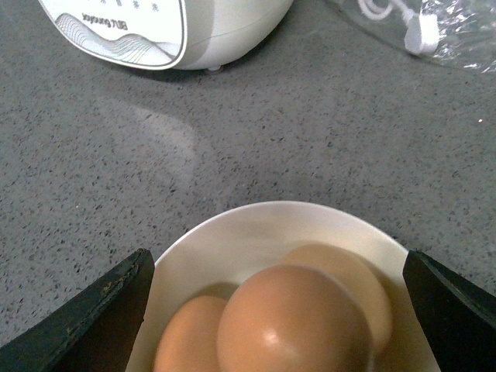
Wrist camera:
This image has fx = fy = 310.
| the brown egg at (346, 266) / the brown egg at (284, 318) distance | 5.5 cm |
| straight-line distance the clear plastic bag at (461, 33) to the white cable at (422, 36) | 2.9 cm |
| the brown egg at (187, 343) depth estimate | 10.6 cm |
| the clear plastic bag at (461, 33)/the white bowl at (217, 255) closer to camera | The white bowl |
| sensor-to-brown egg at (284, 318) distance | 7.3 cm |
